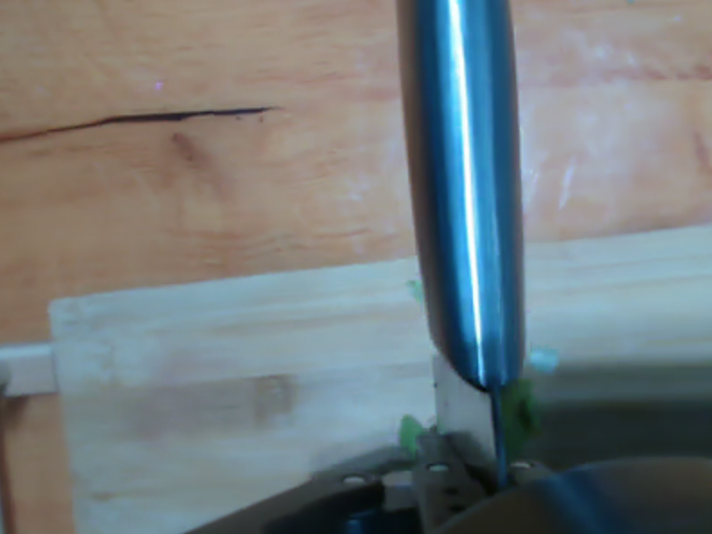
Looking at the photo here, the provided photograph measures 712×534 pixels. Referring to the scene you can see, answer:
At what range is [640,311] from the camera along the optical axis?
0.886 feet

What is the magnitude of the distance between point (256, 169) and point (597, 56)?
0.420 ft

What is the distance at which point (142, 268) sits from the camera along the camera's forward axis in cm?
31.3

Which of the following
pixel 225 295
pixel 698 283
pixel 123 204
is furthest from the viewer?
pixel 123 204

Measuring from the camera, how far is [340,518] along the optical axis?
0.129 meters

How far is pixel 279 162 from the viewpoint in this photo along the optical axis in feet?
0.999

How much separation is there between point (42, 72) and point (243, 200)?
9.8cm

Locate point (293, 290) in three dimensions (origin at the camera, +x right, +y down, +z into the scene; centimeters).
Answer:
(-2.2, 0.8, 28.6)

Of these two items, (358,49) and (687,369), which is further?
(358,49)

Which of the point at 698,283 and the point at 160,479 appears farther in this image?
the point at 160,479

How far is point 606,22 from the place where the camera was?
28.8cm

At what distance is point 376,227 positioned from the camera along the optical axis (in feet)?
0.982

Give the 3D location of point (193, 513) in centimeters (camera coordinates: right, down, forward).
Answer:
(-5.9, 9.0, 29.4)

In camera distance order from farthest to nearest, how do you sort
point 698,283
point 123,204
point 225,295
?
point 123,204, point 225,295, point 698,283

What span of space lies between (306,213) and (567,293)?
0.098m

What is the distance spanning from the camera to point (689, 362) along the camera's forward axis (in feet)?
0.881

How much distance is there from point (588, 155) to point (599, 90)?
23 millimetres

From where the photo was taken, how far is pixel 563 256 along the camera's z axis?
0.274 metres

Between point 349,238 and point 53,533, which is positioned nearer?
point 349,238

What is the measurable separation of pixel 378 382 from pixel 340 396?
0.014 meters

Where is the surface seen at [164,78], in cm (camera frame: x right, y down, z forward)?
(-7.4, -7.3, 31.0)

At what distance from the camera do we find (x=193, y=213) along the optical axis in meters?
0.310

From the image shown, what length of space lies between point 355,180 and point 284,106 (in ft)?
0.127
